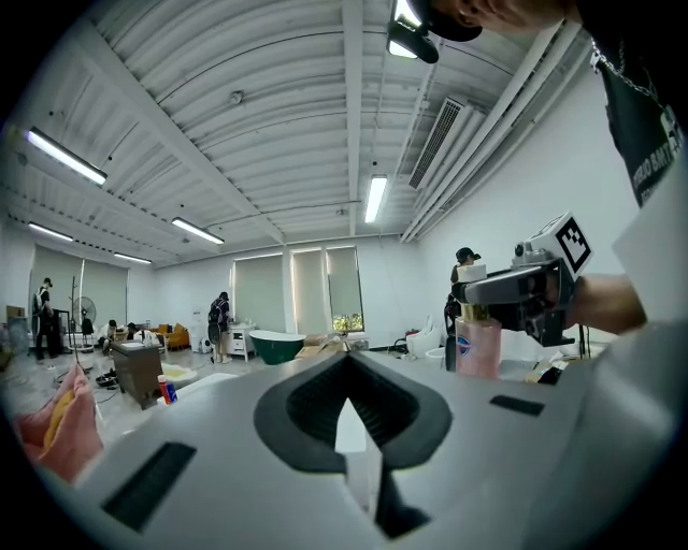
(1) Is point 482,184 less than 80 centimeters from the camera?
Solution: no
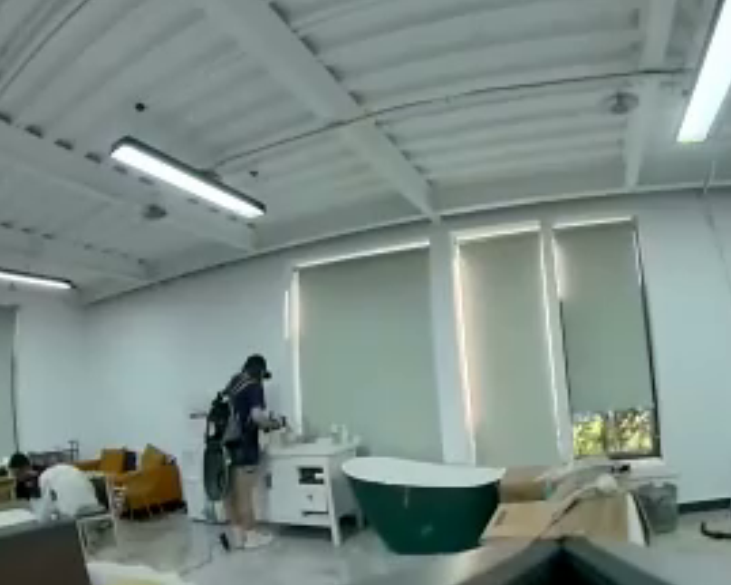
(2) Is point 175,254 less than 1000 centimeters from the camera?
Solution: yes
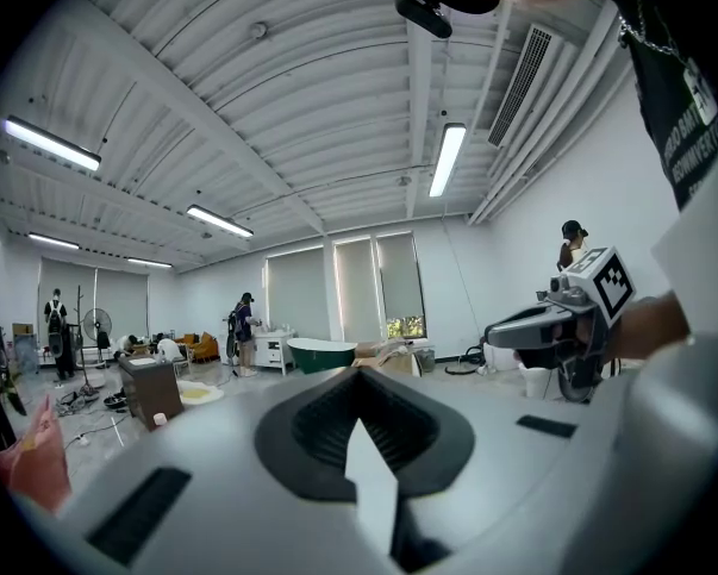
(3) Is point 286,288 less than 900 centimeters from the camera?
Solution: yes
